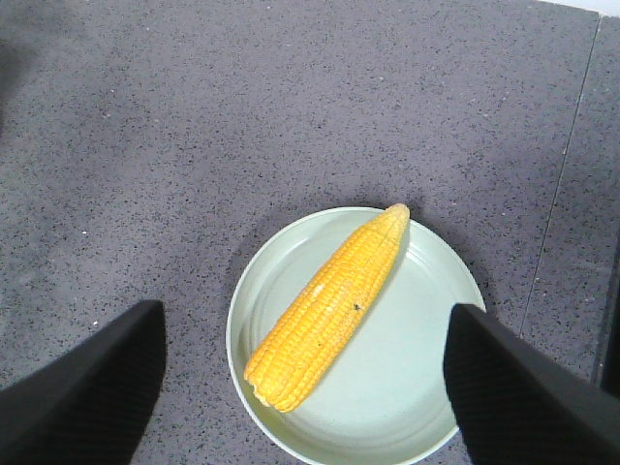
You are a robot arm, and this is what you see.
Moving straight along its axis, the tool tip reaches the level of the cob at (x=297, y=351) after 17.8 centimetres.
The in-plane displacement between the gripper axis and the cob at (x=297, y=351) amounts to 0.7 centimetres left and 13.7 centimetres down.
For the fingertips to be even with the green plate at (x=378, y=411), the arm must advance 17.7 centimetres.
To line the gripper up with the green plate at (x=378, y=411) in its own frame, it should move 5.1 centimetres right and 18.9 centimetres down.
